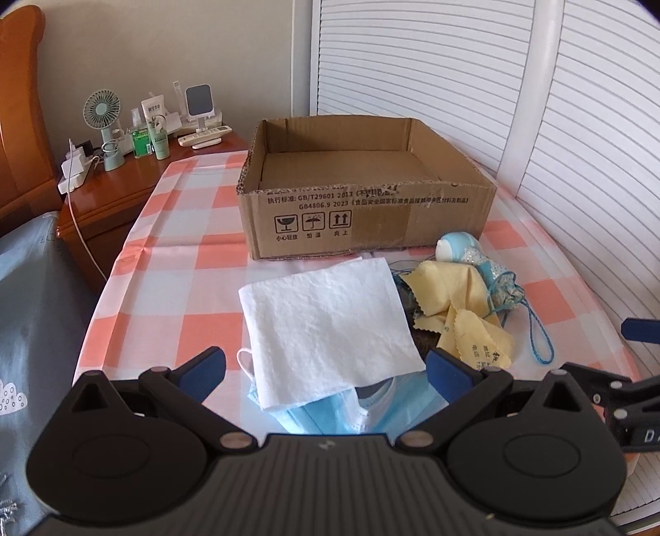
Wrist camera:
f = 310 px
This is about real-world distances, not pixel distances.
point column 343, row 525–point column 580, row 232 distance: 53.9 centimeters.
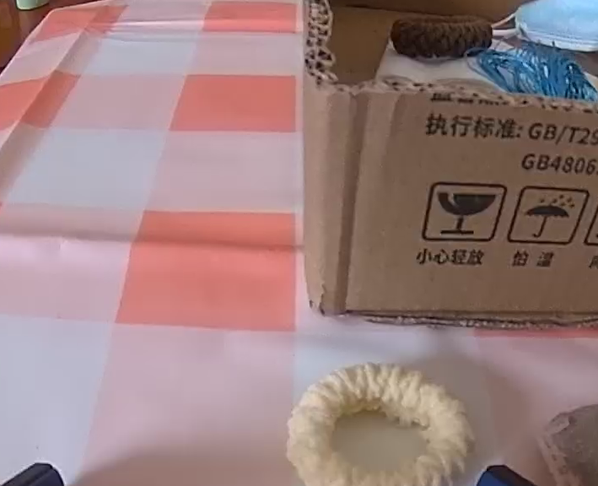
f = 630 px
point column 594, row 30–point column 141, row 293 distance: 26.7 centimeters.
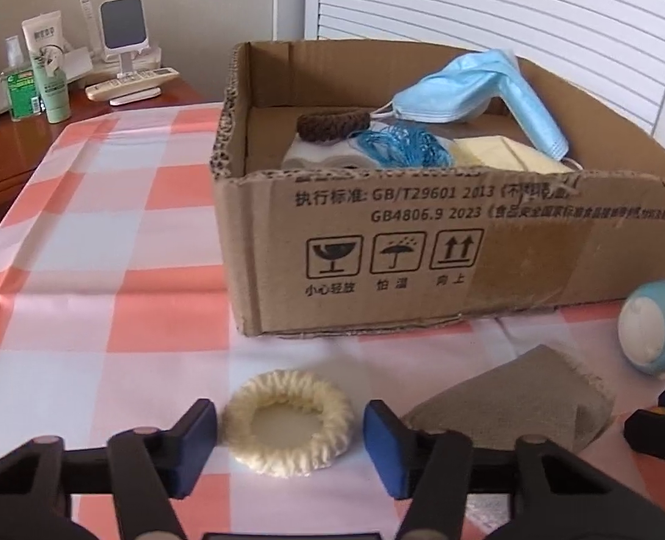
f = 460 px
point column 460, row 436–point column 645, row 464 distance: 13.0 centimeters.
